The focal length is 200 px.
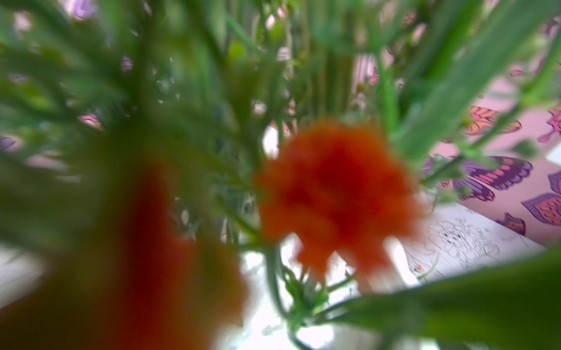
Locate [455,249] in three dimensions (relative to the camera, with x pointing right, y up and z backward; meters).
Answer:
(0.440, -0.175, -0.469)

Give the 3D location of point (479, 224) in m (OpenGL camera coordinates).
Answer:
(0.545, -0.130, -0.514)

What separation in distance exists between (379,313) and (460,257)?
56.9cm

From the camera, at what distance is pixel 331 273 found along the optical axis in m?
0.07

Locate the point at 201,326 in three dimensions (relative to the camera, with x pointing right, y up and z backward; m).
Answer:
(-0.026, -0.055, -0.074)

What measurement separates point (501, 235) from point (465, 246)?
0.10 m

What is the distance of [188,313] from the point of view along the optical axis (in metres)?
0.07

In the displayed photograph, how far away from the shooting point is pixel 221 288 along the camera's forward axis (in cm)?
6.9

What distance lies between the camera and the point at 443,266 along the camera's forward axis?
0.44 meters

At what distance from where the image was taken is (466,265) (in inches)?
17.23

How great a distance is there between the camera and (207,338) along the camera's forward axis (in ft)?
0.23

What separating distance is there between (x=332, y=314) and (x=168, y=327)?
0.06 m

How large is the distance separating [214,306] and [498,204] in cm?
76.8

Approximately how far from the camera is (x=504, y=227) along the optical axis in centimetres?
49.9

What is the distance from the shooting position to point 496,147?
0.49 meters

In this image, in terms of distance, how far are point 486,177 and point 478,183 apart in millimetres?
22

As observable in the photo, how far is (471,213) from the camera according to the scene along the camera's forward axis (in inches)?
21.31
